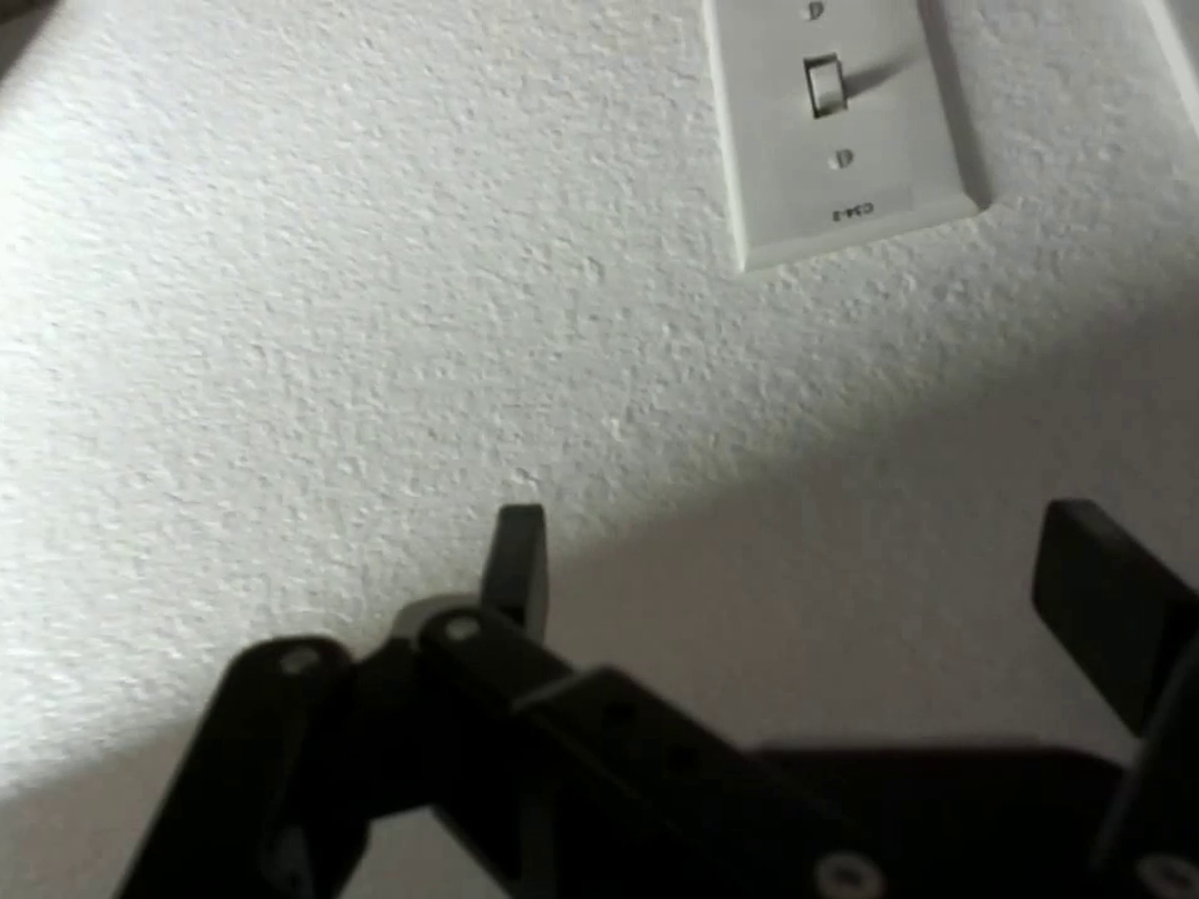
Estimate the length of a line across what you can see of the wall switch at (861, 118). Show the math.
Physical size ≈ 7.6 cm
Edges: (721, 136), (968, 105)
Size in the image = sqrt((968 - 721)^2 + (136 - 105)^2) = 249 px
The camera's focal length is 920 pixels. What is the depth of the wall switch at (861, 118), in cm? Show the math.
Distance = focal length * physical size / size in the image = 920 * 7.6 / 249 = 28.1 cm
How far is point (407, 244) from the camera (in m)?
0.335
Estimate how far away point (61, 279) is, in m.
0.397
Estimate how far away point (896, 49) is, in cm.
29.0
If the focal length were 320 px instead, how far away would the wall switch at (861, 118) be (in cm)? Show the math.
Distance = focal length * physical size / size in the image = 320 * 7.6 / 249 = 9.8 cm
